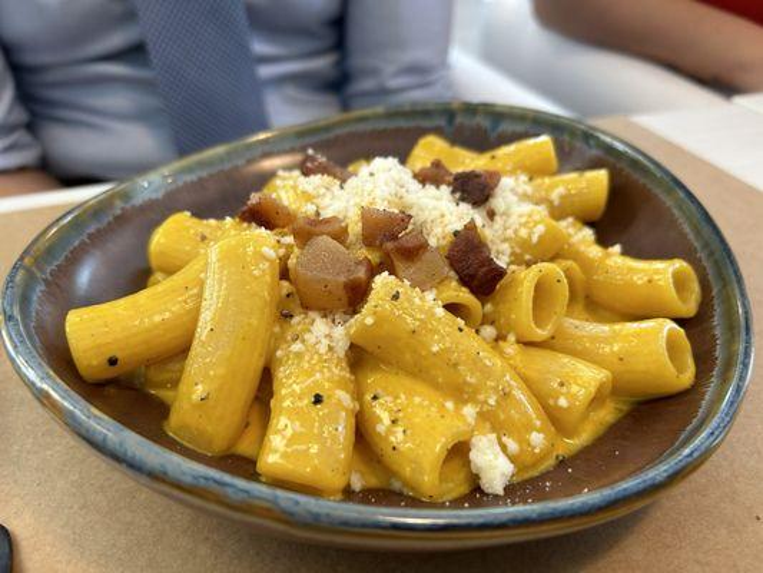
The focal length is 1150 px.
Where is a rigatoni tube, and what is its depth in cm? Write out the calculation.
Position in the image: (226, 344)
Edge pixels: (201, 450), (255, 232)
Apparent span = √((255 - 201)² + (450 - 232)²) = 225 px
Real span ≈ 4.8 cm
Distance from the camera = focal length × real span / apparent span = 1150 × 4.8 / 225 = 24.5 cm
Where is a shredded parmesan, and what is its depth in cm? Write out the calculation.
Position in the image: (490, 463)
Edge pixels: (478, 436), (501, 494)
Apparent span = √((501 - 478)² + (494 - 436)²) = 62 px
Real span ≈ 1.3 cm
Distance from the camera = focal length × real span / apparent span = 1150 × 1.3 / 62 = 24.1 cm
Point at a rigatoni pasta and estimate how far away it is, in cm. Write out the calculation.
Position in the image: (397, 324)
Edge pixels: (70, 341), (697, 307)
Apparent span = √((697 - 70)² + (341 - 307)²) = 628 px
Real span ≈ 13.9 cm
Distance from the camera = focal length × real span / apparent span = 1150 × 13.9 / 628 = 25.5 cm
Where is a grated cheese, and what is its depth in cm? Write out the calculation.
Position in the image: (423, 204)
Edge pixels: (299, 186), (543, 229)
Apparent span = √((543 - 299)² + (229 - 186)²) = 248 px
Real span ≈ 6.0 cm
Distance from the camera = focal length × real span / apparent span = 1150 × 6.0 / 248 = 27.8 cm
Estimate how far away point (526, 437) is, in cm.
24.1
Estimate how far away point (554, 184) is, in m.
0.309
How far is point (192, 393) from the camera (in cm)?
24.2
